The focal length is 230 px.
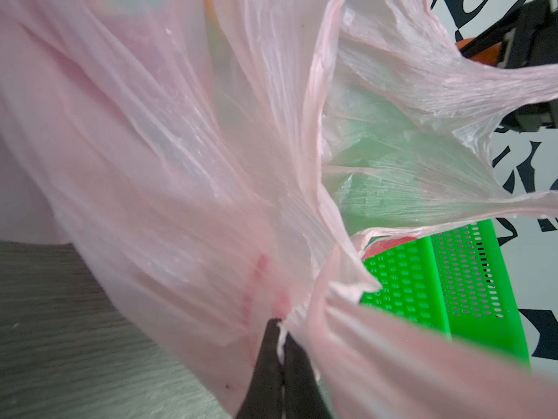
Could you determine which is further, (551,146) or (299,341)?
(551,146)

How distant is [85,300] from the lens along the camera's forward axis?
5.09 inches

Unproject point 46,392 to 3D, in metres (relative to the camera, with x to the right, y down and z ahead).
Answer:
(-0.112, 0.082, 0.114)

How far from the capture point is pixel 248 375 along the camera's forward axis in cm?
12.6

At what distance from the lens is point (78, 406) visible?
0.119 meters

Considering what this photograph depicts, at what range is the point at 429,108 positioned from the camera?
0.529ft

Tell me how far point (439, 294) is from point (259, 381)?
0.576ft

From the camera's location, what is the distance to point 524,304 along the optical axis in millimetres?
574

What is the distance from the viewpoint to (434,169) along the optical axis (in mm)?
179

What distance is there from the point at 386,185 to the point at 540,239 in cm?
67.2

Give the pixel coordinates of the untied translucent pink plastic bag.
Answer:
[153, 182]

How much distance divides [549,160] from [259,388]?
34.35 inches

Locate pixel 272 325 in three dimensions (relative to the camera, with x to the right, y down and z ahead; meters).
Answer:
(-0.002, 0.041, 0.089)

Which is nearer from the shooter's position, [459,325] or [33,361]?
[33,361]

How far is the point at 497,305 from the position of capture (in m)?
0.339

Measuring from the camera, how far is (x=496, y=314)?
337 mm

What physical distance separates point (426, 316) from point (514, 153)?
71.5 cm
